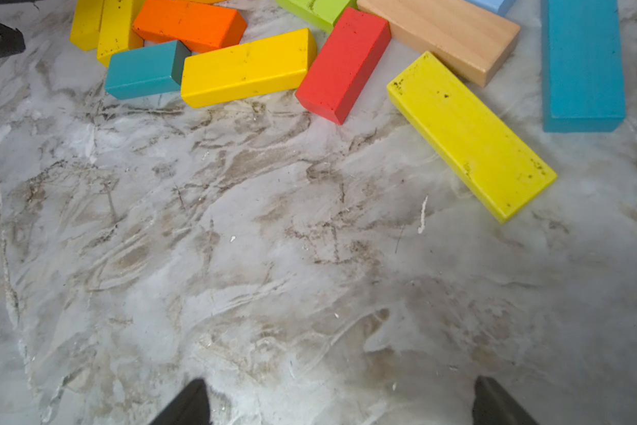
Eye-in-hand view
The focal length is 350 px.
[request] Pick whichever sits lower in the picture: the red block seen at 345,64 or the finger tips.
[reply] The finger tips.
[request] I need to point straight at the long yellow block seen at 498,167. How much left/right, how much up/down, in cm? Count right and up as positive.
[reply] 7.0, 3.0
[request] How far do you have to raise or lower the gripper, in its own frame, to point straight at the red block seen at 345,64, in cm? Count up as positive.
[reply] 6.5
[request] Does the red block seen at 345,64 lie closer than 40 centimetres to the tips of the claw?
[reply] Yes.
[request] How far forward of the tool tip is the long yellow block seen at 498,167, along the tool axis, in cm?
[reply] 8.6
